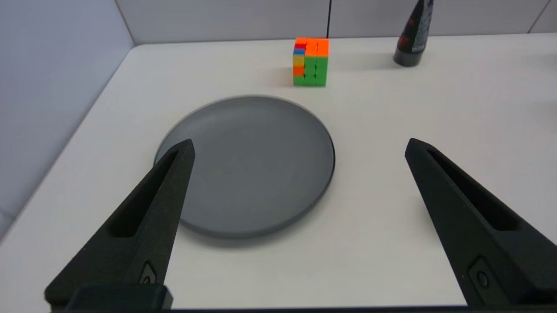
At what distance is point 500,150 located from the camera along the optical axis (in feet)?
1.214

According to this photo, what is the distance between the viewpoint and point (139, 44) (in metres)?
0.585

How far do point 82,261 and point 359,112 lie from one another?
0.407 m

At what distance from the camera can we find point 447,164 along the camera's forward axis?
10.0 centimetres

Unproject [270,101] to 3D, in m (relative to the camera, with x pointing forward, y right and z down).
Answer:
(0.414, -0.018, -0.087)

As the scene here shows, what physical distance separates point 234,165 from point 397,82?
31.3 centimetres

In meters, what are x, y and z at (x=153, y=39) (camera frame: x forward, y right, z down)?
(0.580, -0.269, -0.251)

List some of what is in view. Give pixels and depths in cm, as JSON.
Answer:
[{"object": "cube", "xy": [310, 61], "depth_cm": 43.7}, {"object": "dark grey plate", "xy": [248, 174], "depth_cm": 35.0}]

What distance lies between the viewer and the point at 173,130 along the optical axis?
1.246 ft

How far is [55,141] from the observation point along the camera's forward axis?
0.392 meters

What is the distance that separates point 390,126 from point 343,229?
0.599ft

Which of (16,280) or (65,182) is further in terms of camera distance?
(65,182)

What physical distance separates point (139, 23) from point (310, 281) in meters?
0.575

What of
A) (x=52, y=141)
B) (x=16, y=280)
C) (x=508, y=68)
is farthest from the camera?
(x=508, y=68)

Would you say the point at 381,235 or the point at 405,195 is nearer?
the point at 381,235

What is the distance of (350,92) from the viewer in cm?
45.8

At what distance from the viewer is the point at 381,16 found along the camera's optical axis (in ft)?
1.788

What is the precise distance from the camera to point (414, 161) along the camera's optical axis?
11.4 cm
